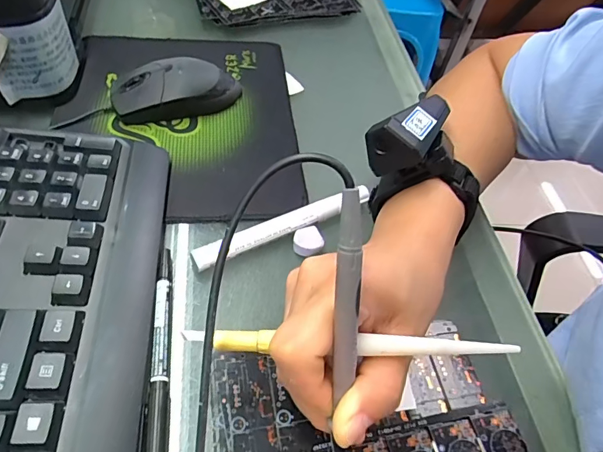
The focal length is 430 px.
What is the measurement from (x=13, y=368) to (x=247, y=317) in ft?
0.413

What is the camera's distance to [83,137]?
30.0 centimetres

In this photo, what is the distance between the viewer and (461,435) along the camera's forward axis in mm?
226

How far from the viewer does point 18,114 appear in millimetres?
349

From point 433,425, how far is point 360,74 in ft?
1.201

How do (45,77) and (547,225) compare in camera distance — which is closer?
(45,77)

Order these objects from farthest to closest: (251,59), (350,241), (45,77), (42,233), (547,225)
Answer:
(547,225) > (251,59) > (45,77) > (42,233) > (350,241)

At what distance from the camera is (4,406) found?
190 mm

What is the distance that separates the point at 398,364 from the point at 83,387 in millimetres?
155

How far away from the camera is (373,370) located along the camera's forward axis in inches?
7.41

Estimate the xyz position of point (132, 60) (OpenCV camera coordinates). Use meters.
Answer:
(-0.178, -0.174, 0.439)

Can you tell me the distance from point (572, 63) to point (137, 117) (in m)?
0.323

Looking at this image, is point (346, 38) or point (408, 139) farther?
point (346, 38)

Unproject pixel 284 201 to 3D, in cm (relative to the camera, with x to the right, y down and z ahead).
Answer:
(-1.3, -1.9, 32.7)

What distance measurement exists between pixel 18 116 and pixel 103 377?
25.8 centimetres

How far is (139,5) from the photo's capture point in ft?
2.001

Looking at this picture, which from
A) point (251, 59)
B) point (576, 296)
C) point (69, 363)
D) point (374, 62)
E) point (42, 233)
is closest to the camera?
point (69, 363)

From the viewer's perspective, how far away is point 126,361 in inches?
8.95

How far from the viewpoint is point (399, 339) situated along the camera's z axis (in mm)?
193

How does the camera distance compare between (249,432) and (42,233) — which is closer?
(249,432)

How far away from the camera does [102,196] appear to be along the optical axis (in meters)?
0.275

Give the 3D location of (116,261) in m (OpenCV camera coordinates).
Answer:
(-0.114, 0.022, 0.256)

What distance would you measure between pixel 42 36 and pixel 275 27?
0.843 feet
